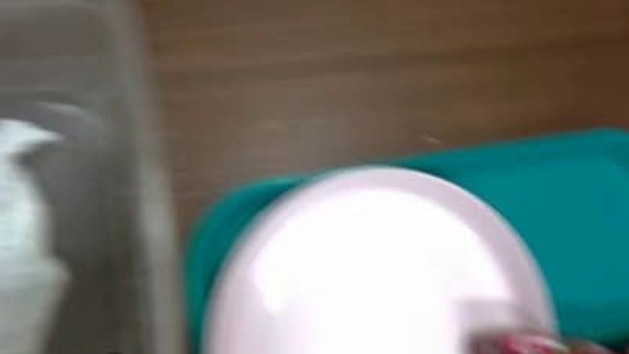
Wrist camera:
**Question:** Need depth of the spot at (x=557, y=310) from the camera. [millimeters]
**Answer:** 310

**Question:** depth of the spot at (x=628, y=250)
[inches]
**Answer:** 12.9

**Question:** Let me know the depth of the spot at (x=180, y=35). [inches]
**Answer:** 11.3

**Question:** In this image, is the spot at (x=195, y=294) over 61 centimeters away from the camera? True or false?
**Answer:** False

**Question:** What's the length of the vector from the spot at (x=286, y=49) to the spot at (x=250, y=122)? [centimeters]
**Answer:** 4.9

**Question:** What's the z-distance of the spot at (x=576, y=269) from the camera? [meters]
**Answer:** 0.317

